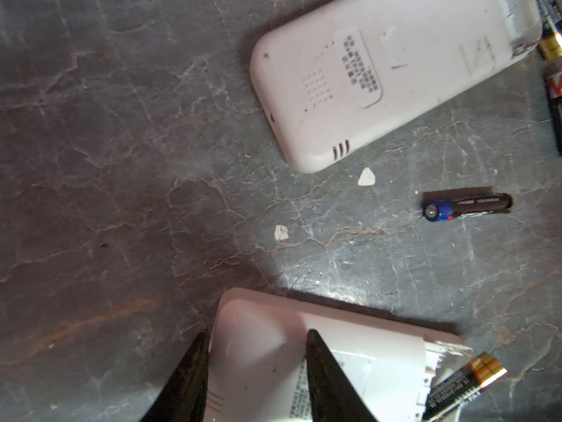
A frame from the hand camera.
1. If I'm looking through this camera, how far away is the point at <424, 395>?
4.5in
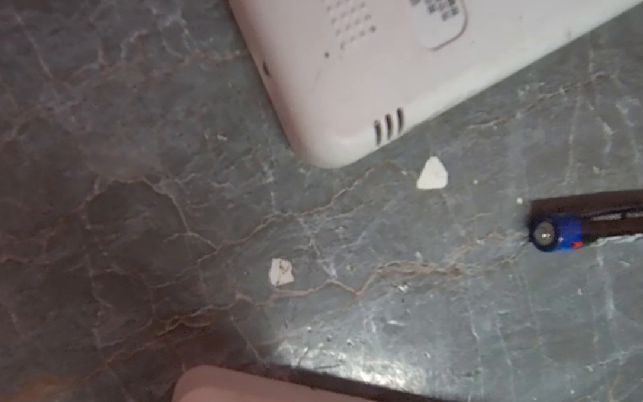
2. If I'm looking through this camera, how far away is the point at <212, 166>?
3.9in
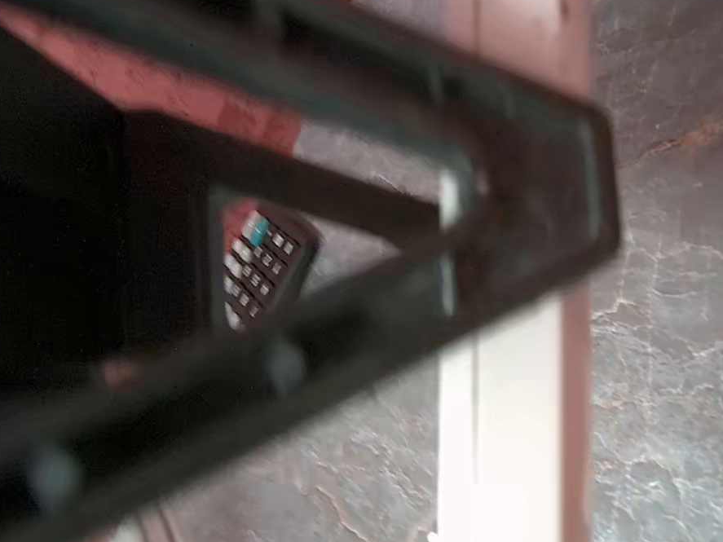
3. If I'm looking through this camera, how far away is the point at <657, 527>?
6.9in
